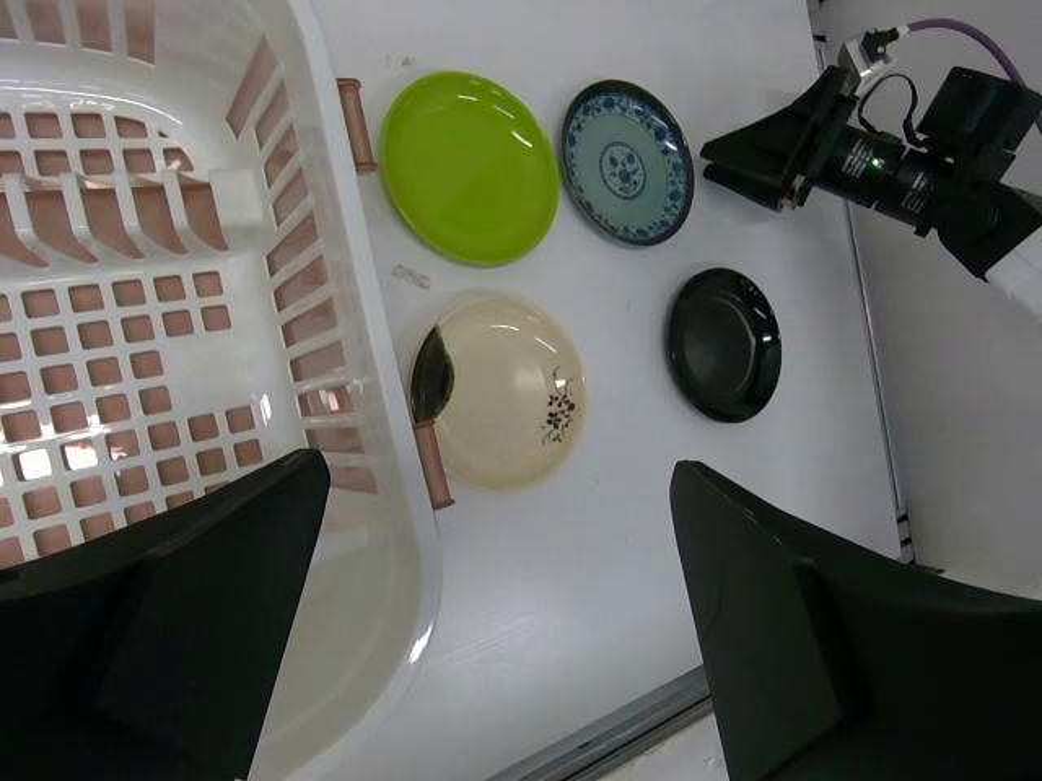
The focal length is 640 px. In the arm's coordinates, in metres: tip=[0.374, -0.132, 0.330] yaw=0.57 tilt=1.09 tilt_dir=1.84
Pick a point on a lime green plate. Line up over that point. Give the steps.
Lime green plate: pixel (468, 155)
Spot straight below the gripper: (276, 473)
Error right in the picture ≈ 0.127 m
Error up in the picture ≈ 0.250 m
Picture right, in the arm's axes = (cos(yaw), sin(yaw)) = (cos(0.57), sin(0.57)) = (0.842, 0.540)
Picture up, in the arm's axes = (-sin(yaw), cos(yaw)) = (-0.540, 0.842)
Move = error right * picture right + error up * picture up = 0.127 * (0.842, 0.540) + 0.250 * (-0.540, 0.842) = (-0.028, 0.279) m
Goal = tip + move = (0.374, -0.132) + (-0.028, 0.279) = (0.346, 0.147) m
Distance to move = sqrt((-0.028)^2 + 0.279^2) = 0.280 m
Lined up to begin with (within 0.02 m)? 0.280 >= 0.02, so no
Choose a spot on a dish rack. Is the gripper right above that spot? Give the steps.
Dish rack: pixel (192, 326)
Spot straight below the gripper: (276, 473)
Error right in the picture ≈ -0.056 m
Error up in the picture ≈ 0.089 m
Picture right, in the arm's axes = (cos(yaw), sin(yaw)) = (cos(0.57), sin(0.57)) = (0.842, 0.540)
Picture up, in the arm's axes = (-sin(yaw), cos(yaw)) = (-0.540, 0.842)
Move = error right * picture right + error up * picture up = -0.056 * (0.842, 0.540) + 0.089 * (-0.540, 0.842) = (-0.095, 0.045) m
Goal = tip + move = (0.374, -0.132) + (-0.095, 0.045) = (0.279, -0.087) m
Distance to move = sqrt((-0.095)^2 + 0.045^2) = 0.105 m
Lined up (within 0.02 m)? 0.105 >= 0.02, so no
